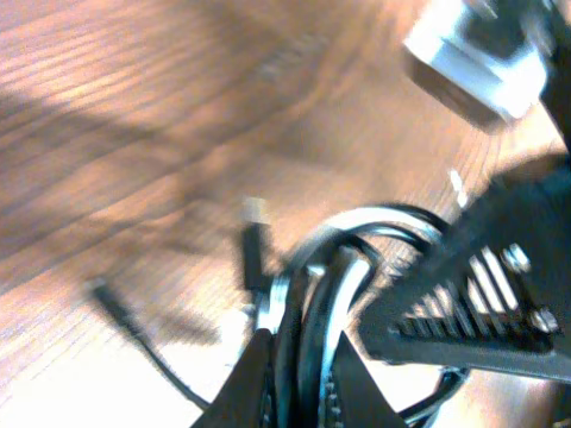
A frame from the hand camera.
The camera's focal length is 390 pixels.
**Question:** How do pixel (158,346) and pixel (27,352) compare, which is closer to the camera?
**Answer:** Pixel (27,352).

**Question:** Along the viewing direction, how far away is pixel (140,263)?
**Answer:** 21.3cm.

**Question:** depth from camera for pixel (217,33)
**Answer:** 26.9cm.

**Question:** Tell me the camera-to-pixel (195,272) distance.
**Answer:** 22.7cm.

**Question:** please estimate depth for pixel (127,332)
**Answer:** 20.2cm.

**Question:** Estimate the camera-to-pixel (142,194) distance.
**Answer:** 22.1cm.

